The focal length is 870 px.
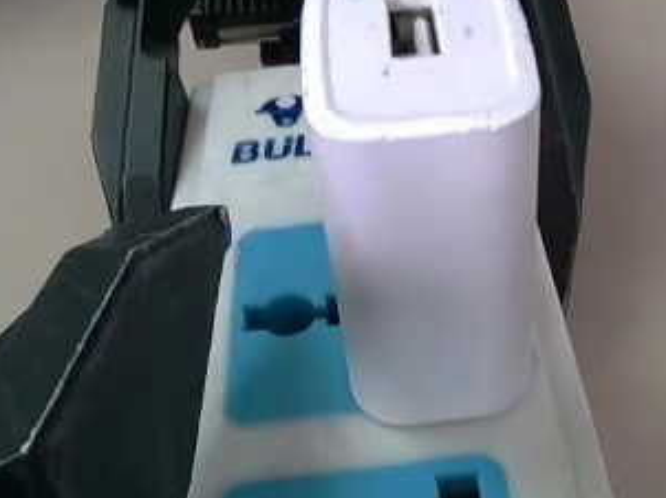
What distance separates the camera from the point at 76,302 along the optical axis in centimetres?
7.2

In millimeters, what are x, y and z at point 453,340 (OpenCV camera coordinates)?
(14, 10, 98)

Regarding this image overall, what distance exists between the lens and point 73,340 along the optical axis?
0.225 feet

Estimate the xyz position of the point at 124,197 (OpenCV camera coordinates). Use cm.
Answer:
(-3.4, -0.9, 14.7)

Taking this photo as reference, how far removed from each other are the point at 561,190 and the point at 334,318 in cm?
4.7

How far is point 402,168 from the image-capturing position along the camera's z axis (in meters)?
0.086

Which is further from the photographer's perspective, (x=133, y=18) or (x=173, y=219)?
(x=133, y=18)

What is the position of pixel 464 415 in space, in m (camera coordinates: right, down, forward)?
(0.016, 0.020, 0.106)

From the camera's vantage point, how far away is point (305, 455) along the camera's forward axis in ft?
0.350

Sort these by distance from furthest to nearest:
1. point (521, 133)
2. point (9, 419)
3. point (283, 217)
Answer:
point (283, 217) → point (521, 133) → point (9, 419)

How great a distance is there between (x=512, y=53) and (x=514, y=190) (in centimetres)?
1.5

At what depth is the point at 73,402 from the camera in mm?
65

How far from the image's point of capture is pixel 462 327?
0.319 feet

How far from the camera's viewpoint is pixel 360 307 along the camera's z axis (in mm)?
97

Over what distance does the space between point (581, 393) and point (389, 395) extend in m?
0.024

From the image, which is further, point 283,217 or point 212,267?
point 283,217

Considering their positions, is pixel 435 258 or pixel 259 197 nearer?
pixel 435 258

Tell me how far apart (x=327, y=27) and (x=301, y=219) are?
4.2 centimetres

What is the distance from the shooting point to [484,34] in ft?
0.306

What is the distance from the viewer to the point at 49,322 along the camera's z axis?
0.070 m

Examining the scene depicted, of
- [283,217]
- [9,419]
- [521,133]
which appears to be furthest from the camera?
[283,217]
